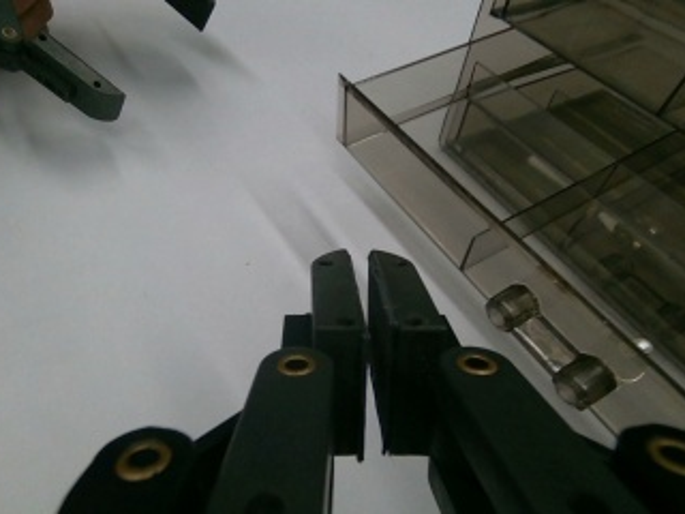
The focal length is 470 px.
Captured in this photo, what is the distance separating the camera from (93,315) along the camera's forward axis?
0.169 metres

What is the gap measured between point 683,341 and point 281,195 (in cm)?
16.7

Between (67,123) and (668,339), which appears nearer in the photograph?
(668,339)

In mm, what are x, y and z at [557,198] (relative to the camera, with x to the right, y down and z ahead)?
(75, -21, 166)

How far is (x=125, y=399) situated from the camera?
151 millimetres

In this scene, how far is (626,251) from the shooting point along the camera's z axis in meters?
0.175

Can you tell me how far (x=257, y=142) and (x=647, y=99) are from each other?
0.166 metres

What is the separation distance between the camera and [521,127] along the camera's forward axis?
19.8 centimetres

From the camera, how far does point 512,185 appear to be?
0.696 ft

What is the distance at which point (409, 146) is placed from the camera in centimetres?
14.9

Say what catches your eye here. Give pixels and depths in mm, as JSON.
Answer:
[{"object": "handle", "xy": [553, 345], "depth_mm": 123}]

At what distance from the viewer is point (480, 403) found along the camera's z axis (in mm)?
62

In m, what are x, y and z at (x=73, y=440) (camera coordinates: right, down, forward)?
(-0.085, 0.058, 0.142)

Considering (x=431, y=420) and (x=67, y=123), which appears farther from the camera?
(x=67, y=123)

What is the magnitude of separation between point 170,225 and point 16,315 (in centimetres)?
6.7

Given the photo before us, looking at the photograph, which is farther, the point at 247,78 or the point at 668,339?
the point at 247,78

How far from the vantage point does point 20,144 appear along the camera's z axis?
0.732 feet

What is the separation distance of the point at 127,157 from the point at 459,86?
0.161m
